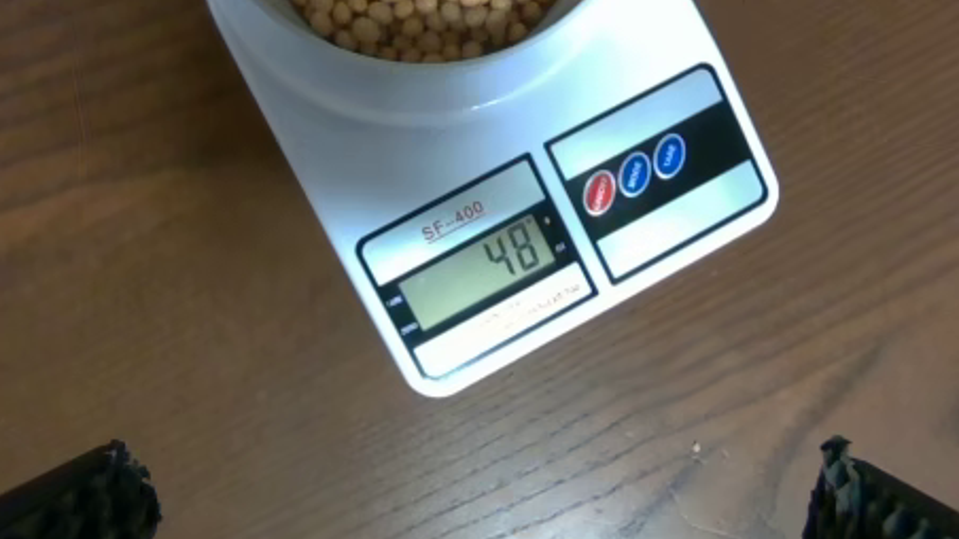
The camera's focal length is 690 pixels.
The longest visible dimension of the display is 0.051 metres.
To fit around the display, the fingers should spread 0.018 metres.
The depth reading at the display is 0.238 metres.
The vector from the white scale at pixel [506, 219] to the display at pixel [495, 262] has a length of 0.015 metres.
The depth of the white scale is 0.237 metres.
